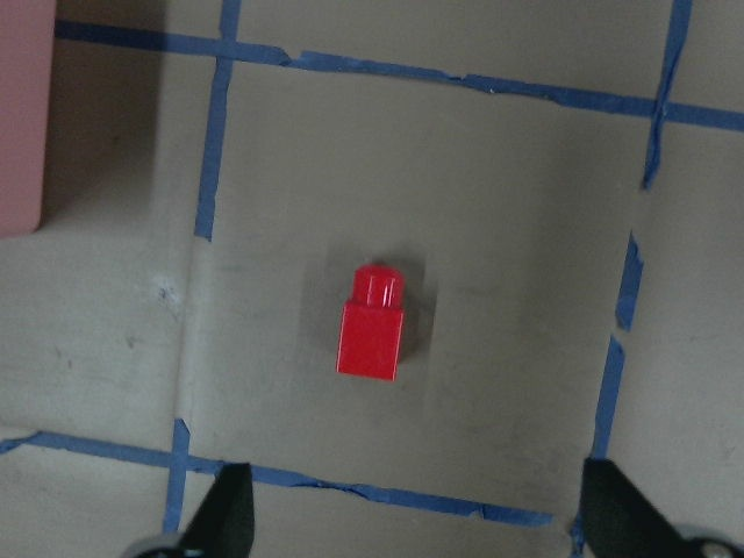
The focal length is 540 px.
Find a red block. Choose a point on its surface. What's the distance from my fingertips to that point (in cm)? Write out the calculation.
Where the fingertips would meet: pixel (415, 477), depth: about 16.0 cm
Red block: pixel (373, 313), depth: about 27.1 cm
Ahead = object depth - fingertip depth = 27.1 - 16.0 = 11.1 cm
Right of the fingertips: about -1.3 cm
Down from the fingertips: about -4.1 cm
Distance = sqrt(ahead^2 + right^2 + down^2) = sqrt(11.1^2 + (-1.3)^2 + (-4.1)^2) = 11.9 cm
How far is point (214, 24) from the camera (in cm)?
29.0
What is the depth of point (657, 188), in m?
0.289
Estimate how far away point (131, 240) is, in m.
0.306
